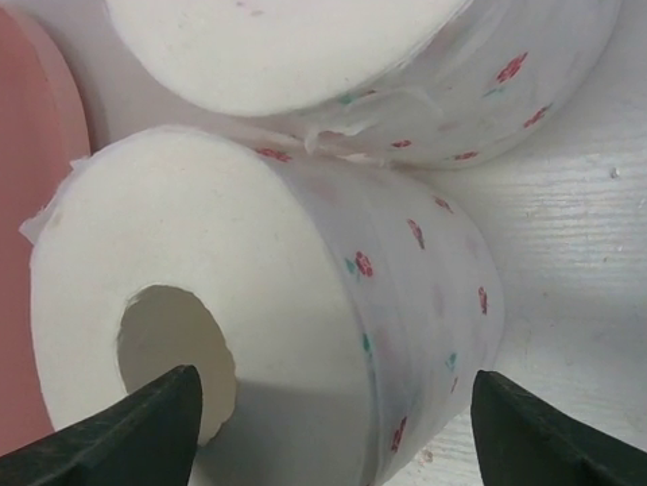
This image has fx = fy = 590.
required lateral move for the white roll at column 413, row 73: Right
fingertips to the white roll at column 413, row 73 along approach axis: 2.4 centimeters
